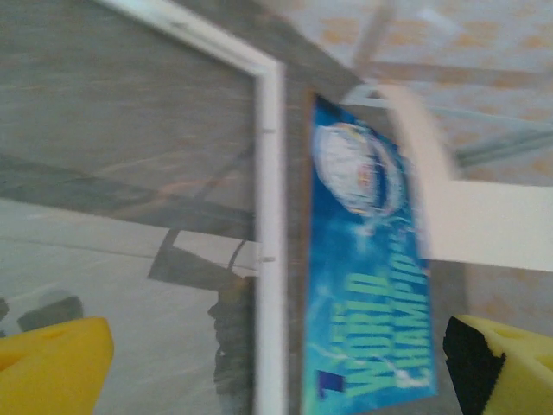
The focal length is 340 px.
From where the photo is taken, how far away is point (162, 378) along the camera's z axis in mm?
267

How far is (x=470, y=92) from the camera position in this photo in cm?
58.7

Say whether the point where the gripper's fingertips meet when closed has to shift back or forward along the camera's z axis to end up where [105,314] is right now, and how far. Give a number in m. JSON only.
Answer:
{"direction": "forward", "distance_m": 0.156}

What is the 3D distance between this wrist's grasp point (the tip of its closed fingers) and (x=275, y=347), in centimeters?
24.3

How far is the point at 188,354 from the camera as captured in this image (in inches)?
11.22

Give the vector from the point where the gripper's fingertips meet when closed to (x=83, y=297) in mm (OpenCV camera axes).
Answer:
(-136, 29, 148)

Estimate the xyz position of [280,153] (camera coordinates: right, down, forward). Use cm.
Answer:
(0.9, -5.9, 36.5)

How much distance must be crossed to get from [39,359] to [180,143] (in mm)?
265

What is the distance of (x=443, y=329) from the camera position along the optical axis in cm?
58.6

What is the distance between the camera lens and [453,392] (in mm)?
568

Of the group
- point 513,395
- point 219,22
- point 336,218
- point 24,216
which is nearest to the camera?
point 513,395

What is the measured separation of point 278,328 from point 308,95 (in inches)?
11.82

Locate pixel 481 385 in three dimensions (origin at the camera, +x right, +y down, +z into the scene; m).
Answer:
(0.048, 0.040, 0.077)

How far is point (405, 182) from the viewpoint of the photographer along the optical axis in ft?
1.932

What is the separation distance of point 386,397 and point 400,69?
48.3 cm

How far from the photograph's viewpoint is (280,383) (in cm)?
31.2

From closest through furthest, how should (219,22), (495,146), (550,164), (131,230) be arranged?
(131,230), (219,22), (550,164), (495,146)

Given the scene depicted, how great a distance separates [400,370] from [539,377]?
481 mm

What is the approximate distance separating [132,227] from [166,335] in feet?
0.302

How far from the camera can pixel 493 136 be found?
0.726m

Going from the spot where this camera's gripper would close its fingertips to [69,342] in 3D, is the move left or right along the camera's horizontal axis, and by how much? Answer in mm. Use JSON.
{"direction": "left", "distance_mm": 48}

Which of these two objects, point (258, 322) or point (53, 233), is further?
point (258, 322)

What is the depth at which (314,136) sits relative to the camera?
447mm

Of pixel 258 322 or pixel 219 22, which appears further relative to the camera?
pixel 219 22

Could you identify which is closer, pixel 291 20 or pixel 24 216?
pixel 24 216

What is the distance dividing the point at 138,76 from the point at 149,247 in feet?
0.498

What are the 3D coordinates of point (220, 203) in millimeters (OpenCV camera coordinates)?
(-50, -5, 333)
